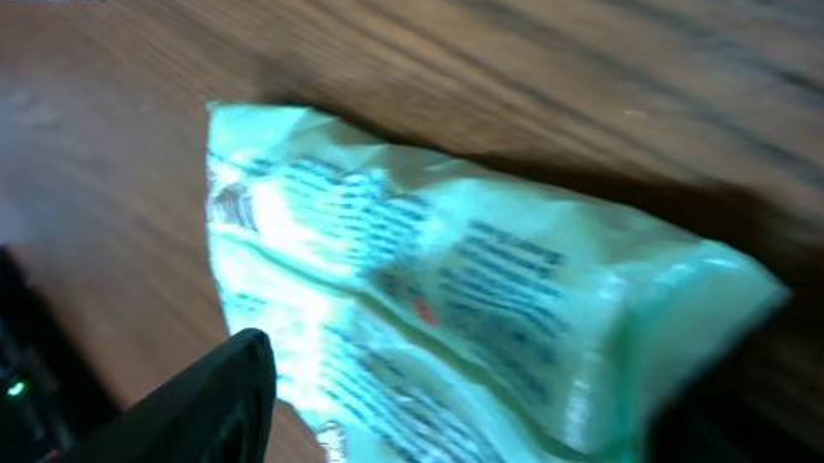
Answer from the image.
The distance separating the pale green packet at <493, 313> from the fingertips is 2.3cm.
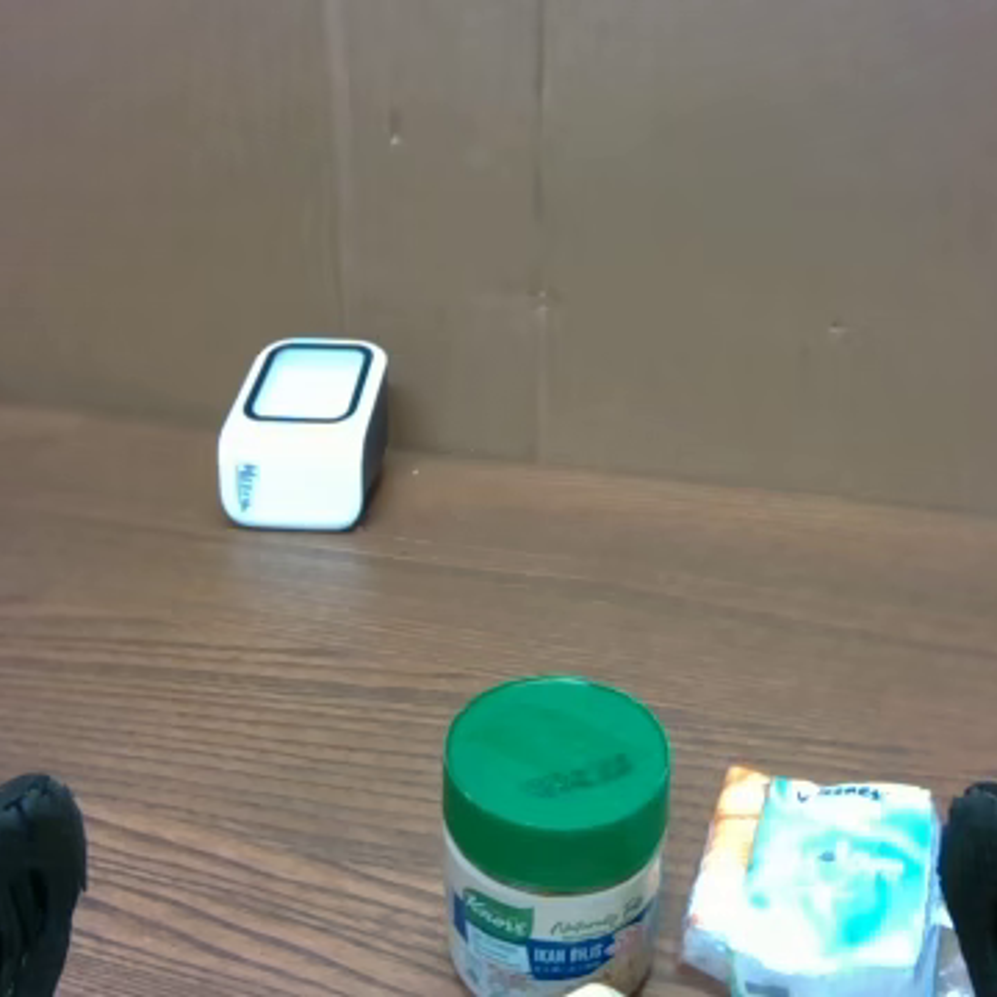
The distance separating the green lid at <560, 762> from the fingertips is 16.5cm.
